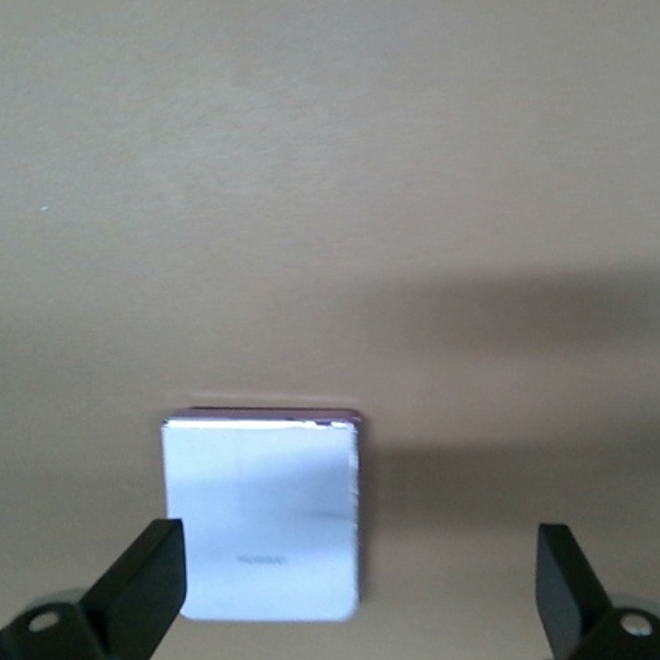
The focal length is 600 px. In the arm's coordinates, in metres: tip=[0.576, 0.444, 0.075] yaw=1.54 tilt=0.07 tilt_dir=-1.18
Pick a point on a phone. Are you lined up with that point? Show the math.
Phone: pixel (264, 516)
Where the gripper would land: (391, 438)
Error right in the image ≈ -0.050 m
Error up in the image ≈ -0.030 m
Image right, in the arm's axes = (cos(yaw), sin(yaw)) = (cos(1.54), sin(1.54)) = (0.031, 1.000)
Image up, in the arm's axes = (-sin(yaw), cos(yaw)) = (-1.000, 0.031)
Move = error right × image right + error up × image up = -0.050 × (0.031, 1.000) + (-0.030) × (-1.000, 0.031) = (0.028, -0.051) m
Target = tip + move = (0.576, 0.444) + (0.028, -0.051) = (0.604, 0.393) m
Distance to move = √(0.028² + (-0.051)²) = 0.058 m
Lined up (within 0.02 m)? 0.058 ≥ 0.02, so no
